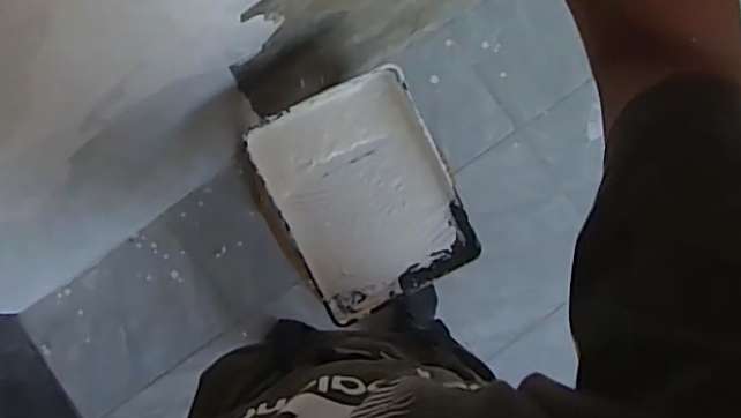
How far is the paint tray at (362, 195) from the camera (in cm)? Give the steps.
Edge pixels: (313, 95), (410, 292)
Physical size ~ 36.1 cm
Apparent size = sqrt((410 - 313)**2 + (292 - 95)**2) = 220 px
Focal length ~ 680 px
Depth = focal length * physical size / apparent size = 680 * 36.1 / 220 = 111.6 cm
